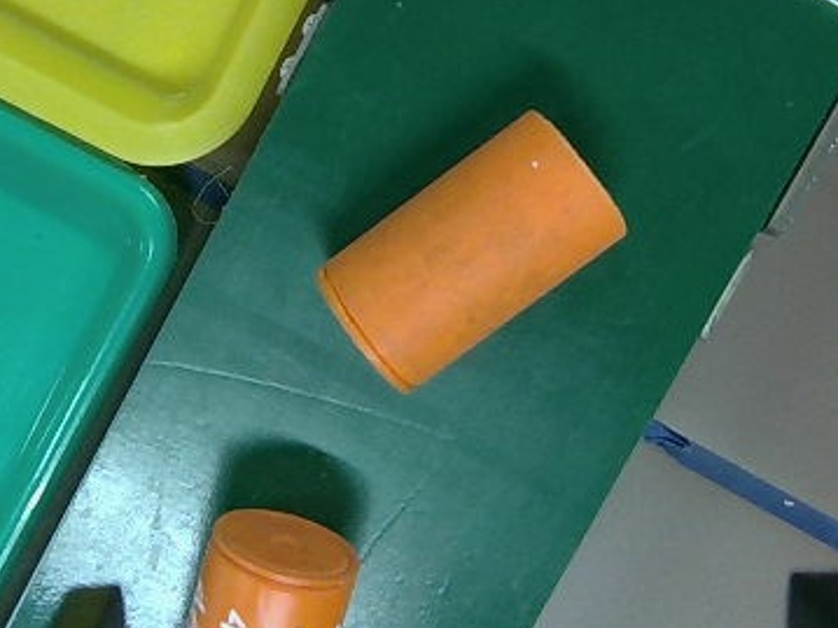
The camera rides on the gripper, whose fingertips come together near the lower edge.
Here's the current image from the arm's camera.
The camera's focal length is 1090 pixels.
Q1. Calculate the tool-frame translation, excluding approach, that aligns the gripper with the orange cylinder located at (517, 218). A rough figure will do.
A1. right: 30 mm and up: 39 mm

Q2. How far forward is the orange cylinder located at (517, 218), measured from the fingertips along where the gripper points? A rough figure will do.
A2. about 153 mm

